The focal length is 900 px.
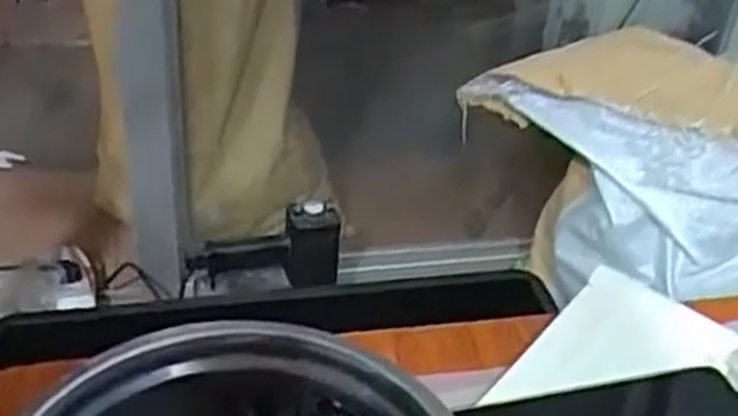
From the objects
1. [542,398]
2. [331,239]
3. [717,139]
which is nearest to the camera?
[542,398]

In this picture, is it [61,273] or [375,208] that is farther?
[375,208]

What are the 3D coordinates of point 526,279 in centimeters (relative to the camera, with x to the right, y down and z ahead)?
(17.3, 7.8, 98.5)

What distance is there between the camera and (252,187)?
1.26m

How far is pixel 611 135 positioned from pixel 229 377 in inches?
30.81

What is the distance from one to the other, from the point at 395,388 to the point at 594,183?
2.502 ft

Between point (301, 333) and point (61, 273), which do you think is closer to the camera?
point (301, 333)

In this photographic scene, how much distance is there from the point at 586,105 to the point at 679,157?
0.13 meters

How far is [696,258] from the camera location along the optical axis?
107.8cm

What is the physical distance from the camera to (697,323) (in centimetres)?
51.4

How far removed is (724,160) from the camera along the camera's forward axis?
1.04m

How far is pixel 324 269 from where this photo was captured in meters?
1.19

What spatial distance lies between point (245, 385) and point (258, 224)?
0.90 meters

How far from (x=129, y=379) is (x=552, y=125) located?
81.6 cm

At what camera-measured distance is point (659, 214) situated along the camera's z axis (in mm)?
1067

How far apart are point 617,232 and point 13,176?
1.02 m

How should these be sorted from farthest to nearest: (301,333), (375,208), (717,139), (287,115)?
(375,208), (287,115), (717,139), (301,333)

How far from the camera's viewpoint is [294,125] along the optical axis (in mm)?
1374

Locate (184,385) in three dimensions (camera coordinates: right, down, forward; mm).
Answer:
(-87, 84, 429)

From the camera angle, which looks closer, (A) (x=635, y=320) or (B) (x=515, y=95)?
(A) (x=635, y=320)

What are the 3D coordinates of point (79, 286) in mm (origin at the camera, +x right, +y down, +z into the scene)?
(-399, 108, 1257)

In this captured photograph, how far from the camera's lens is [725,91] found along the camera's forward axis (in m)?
1.07

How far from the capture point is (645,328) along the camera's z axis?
52.0cm
